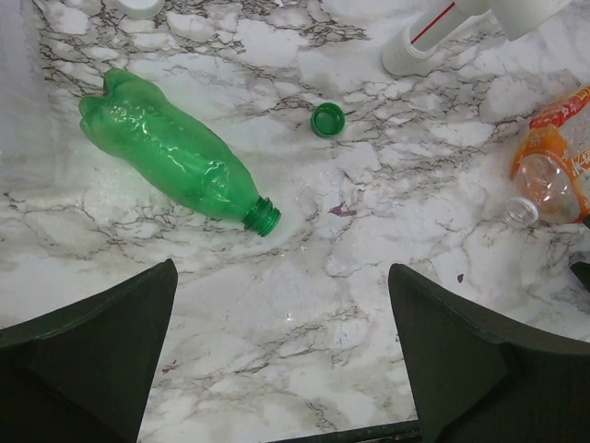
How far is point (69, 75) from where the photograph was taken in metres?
0.29

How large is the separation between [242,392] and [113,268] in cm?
15.4

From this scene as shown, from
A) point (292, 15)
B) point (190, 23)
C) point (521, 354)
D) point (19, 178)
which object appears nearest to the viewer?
point (521, 354)

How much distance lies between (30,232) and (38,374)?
262 mm

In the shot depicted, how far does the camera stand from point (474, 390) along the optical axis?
7.9 cm

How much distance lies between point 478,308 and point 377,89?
300 mm

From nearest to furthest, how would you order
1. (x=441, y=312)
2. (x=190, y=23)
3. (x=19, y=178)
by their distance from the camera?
1. (x=441, y=312)
2. (x=19, y=178)
3. (x=190, y=23)

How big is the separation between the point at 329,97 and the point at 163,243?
7.87 inches

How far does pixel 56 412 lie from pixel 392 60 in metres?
0.35

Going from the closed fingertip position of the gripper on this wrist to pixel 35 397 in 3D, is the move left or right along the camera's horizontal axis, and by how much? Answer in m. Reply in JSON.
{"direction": "left", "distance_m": 0.045}

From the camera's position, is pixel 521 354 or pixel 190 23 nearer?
pixel 521 354

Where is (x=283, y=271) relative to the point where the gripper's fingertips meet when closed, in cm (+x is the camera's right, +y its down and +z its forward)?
(-0.7, 2.3, 17.9)

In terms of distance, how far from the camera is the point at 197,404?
0.31 meters

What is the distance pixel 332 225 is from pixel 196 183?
0.446 ft

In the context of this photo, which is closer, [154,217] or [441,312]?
[441,312]

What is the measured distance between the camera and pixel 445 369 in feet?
0.31

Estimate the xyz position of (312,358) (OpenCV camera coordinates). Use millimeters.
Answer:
(13, 123, 334)

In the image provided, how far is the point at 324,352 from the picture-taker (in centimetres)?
33.7

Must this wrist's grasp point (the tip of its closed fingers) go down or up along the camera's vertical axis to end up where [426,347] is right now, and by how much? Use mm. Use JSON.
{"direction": "down", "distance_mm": 18}

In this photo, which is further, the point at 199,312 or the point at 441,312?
the point at 199,312

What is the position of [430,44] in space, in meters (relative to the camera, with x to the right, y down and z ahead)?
(0.109, -0.149, 0.295)

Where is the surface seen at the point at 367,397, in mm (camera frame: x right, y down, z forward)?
(67, 166, 348)

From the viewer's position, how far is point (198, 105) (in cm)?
31.0

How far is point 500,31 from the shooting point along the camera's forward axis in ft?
1.27

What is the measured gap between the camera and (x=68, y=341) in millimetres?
80

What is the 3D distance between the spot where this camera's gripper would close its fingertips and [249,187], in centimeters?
14.2

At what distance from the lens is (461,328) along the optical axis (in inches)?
3.37
